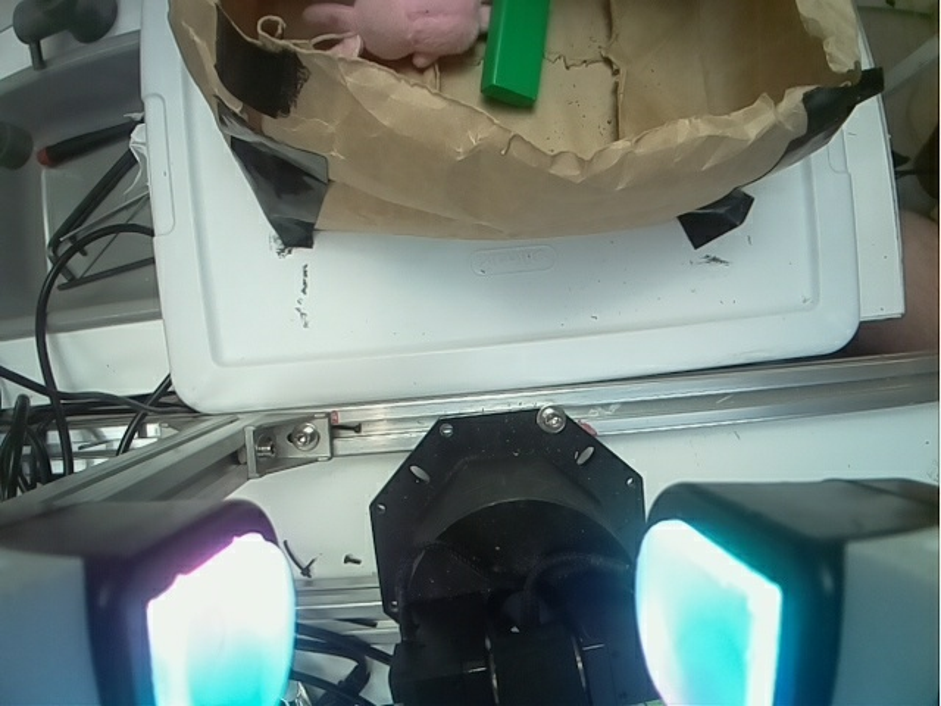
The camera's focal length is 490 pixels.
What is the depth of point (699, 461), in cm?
27.2
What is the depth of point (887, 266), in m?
0.25
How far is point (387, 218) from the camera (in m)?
0.21
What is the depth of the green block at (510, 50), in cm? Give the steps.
Physical size ≈ 3.1 cm
Edge pixels: (486, 48), (545, 55)
Size in pixels = √((545 − 486)² + (55 − 48)²) = 59 px
Distance = focal length × physical size ÷ size in pixels = 490 × 3.1 ÷ 59 = 25.7 cm
